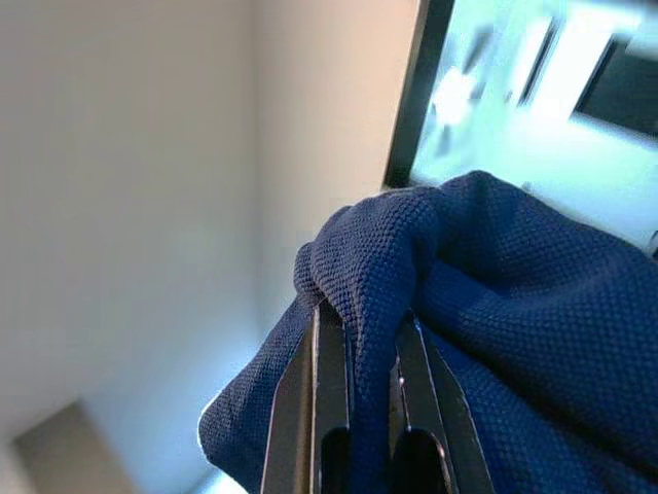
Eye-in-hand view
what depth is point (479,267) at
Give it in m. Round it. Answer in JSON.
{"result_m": 0.11}
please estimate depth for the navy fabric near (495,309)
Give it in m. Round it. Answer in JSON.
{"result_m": 0.09}
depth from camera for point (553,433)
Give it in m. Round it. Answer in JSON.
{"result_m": 0.08}
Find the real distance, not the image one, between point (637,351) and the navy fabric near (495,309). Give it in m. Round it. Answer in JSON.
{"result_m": 0.03}
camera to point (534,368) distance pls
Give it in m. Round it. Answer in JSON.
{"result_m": 0.08}
